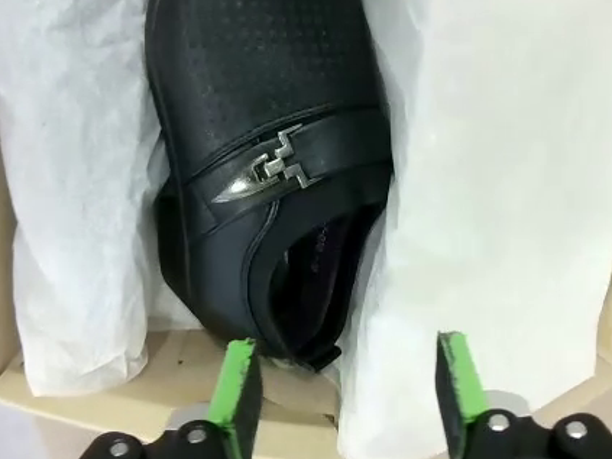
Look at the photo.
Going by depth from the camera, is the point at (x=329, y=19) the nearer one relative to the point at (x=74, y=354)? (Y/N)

Y.

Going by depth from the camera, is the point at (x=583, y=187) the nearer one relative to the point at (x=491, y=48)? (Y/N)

N.

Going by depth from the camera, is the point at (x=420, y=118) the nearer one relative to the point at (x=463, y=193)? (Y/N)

Y.

